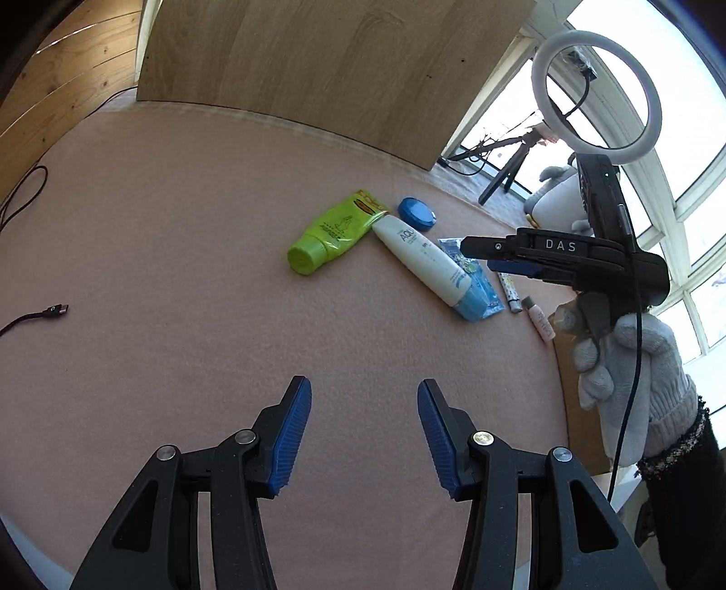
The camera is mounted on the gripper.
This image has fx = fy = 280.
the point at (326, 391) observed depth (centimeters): 19.3
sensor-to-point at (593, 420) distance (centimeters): 24.7
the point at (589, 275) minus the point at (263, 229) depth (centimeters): -8.9
